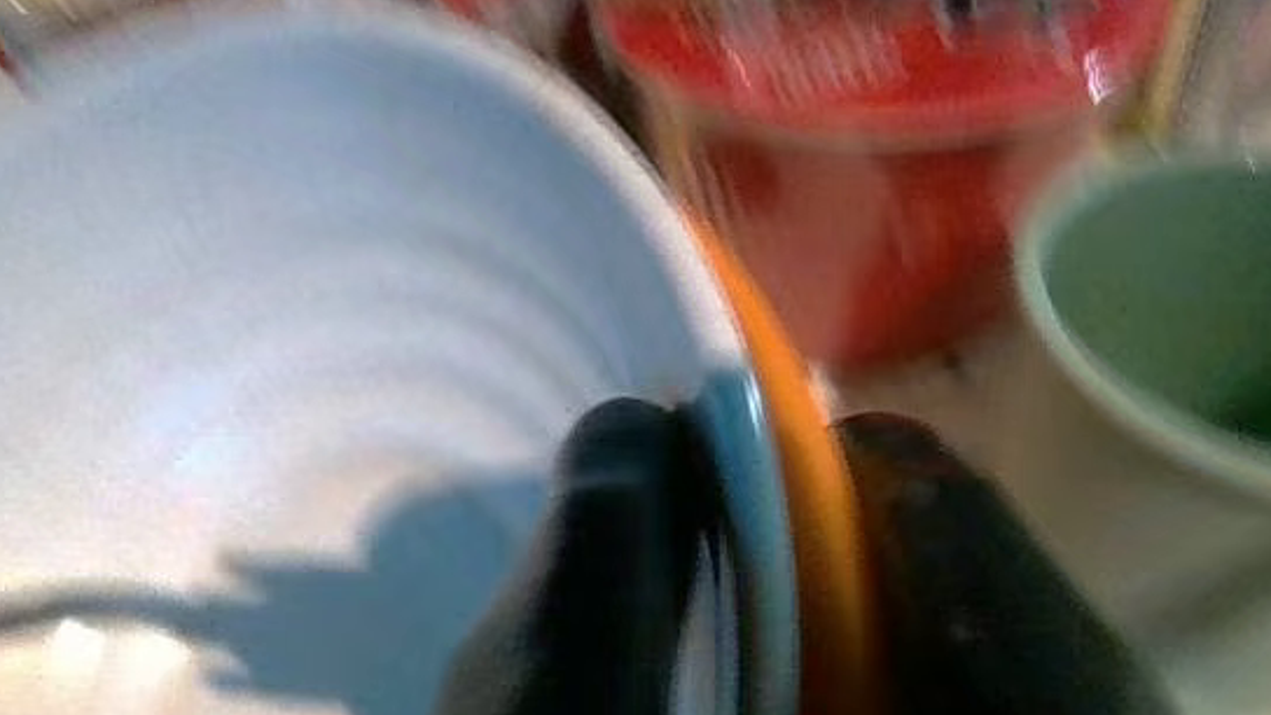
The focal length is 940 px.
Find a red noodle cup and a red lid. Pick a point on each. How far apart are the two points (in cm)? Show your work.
Red noodle cup: pixel (867, 80), depth ≈ 20.2 cm
Red lid: pixel (924, 17), depth ≈ 21.9 cm
Offset across the image ≈ 2.6 cm
Depth offset = 21.9 - 20.2 = 1.7 cm
Straight-line distance = √(offset across the image² + depth offset²) = √(2.6² + 1.7²) = 3.1 cm
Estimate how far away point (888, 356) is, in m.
0.245
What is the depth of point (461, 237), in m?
0.142
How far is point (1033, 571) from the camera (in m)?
0.068
